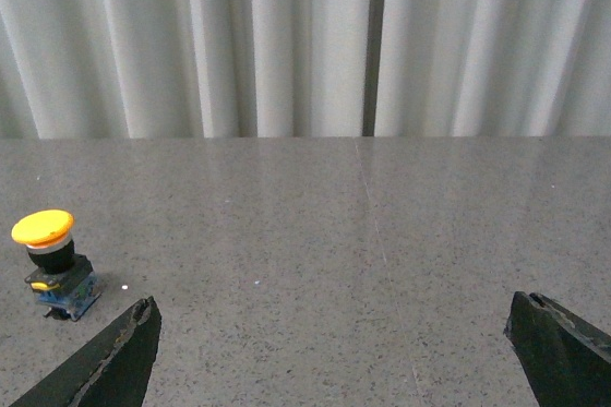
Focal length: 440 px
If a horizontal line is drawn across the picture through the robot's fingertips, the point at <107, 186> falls above it.
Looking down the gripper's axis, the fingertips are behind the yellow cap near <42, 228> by 16.8 centimetres.
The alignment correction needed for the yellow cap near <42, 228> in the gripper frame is 17.2 centimetres to the left and 8.5 centimetres down.
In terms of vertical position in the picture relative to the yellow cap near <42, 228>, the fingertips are further down.
